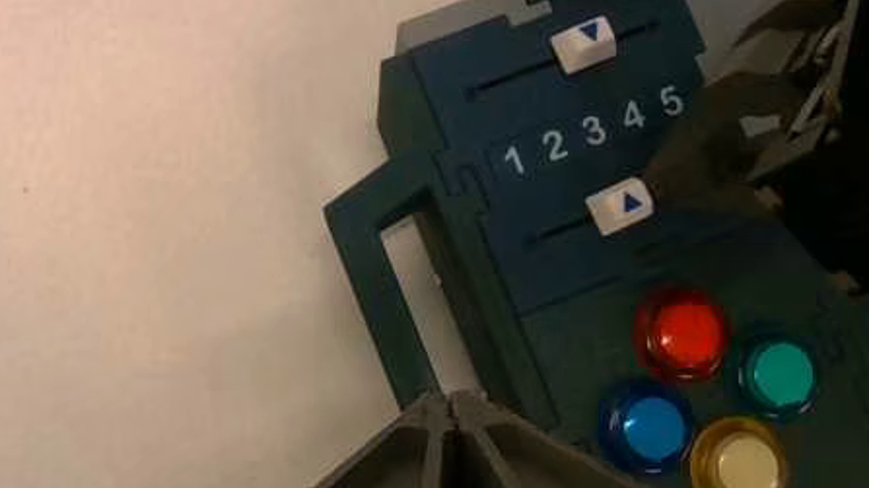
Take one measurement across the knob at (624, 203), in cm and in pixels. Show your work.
Actual size ≈ 2.1 cm
Endpoints: (591, 220), (649, 192)
Size in the image = √((649 − 591)² + (220 − 192)²) = 64 px
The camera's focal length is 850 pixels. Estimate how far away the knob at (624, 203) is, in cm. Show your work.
Depth = focal length × actual size / size in the image = 850 × 2.1 / 64 = 27.9 cm
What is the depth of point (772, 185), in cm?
17.8
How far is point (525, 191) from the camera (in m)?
0.29
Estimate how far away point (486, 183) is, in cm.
29.0
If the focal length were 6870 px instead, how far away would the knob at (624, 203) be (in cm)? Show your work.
Depth = focal length × actual size / size in the image = 6870 × 2.1 / 64 = 225.4 cm
